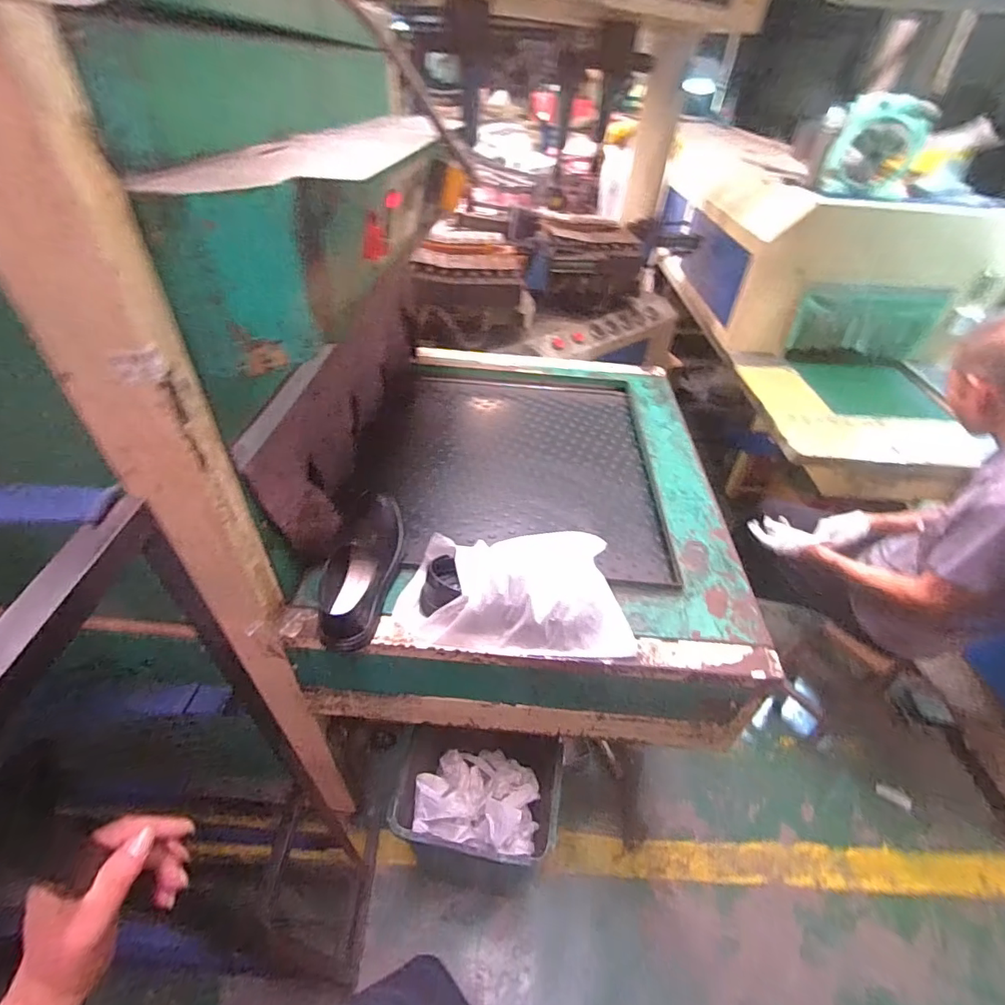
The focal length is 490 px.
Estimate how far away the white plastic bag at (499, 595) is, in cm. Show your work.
Edge pixels: (391, 618), (626, 618)
Actual span across the view: about 36.6 cm
Apparent span = 626 - 391 = 235 px
Depth = focal length * actual span / apparent span = 490 * 36.6 / 235 = 76.3 cm
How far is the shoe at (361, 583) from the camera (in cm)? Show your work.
Edge pixels: (387, 496), (331, 650)
Actual span across the view: about 25.9 cm
Apparent span = sqrt((387 - 331)^2 + (650 - 496)^2) = 164 px
Depth = focal length * actual span / apparent span = 490 * 25.9 / 164 = 77.4 cm
